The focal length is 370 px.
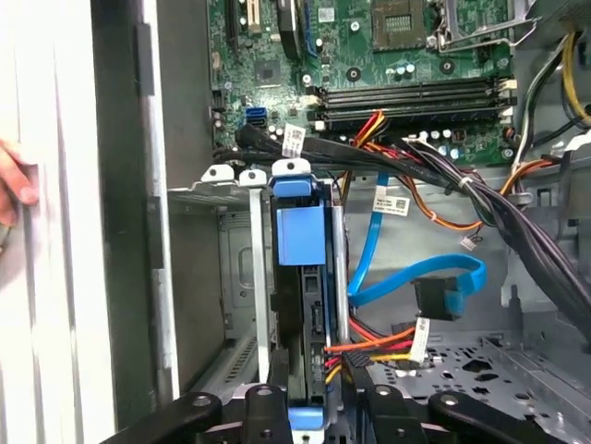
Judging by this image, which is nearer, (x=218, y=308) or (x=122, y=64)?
(x=122, y=64)

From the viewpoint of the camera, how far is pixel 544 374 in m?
0.24

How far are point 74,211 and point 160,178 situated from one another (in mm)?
235

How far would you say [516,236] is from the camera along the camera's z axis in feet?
0.68

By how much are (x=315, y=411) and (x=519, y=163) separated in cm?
23.6

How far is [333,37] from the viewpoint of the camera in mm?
302

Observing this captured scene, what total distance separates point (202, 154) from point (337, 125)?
0.10 m

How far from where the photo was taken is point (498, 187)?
29.4 cm

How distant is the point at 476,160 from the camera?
11.57 inches

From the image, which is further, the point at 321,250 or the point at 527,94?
the point at 527,94

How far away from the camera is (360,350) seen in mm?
157

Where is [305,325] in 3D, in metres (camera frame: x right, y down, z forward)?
(0.006, 0.046, 0.172)

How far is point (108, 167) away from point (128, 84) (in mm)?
36

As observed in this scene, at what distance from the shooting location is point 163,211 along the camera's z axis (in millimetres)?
162

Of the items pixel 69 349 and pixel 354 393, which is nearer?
pixel 354 393

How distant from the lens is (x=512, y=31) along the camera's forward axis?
275mm

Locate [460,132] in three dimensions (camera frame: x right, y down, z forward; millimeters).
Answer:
(133, -74, 289)

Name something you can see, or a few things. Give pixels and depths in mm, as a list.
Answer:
- disk (301,249): 167 mm
- case wall (119,231): 156 mm
